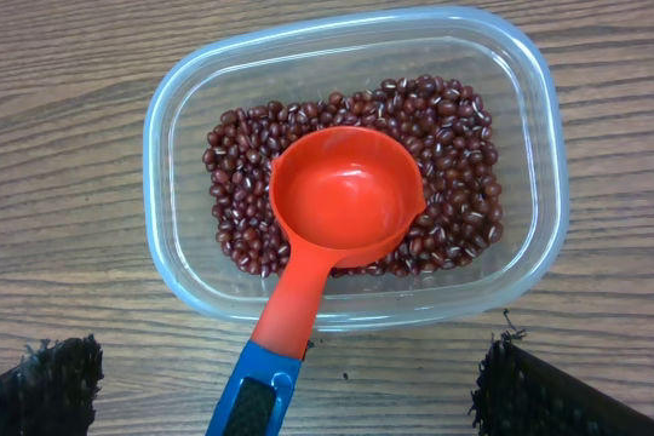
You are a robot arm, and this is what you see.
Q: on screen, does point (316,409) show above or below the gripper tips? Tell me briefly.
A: Point (316,409) appears below the gripper tips in the camera image.
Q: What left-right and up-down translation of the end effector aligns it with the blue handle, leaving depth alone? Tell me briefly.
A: 0.9 cm left and 3.1 cm down, roughly.
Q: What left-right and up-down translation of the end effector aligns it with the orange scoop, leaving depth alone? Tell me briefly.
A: 2.4 cm right and 0.3 cm up, roughly.
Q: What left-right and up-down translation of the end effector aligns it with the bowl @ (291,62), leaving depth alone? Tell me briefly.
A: 0.2 cm left and 6.2 cm up, roughly.
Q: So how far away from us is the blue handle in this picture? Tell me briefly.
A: 13.3 cm, roughly.
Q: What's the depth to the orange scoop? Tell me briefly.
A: The depth is 18.2 cm.
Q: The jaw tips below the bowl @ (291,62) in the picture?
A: Yes.
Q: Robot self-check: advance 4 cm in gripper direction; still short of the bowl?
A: yes
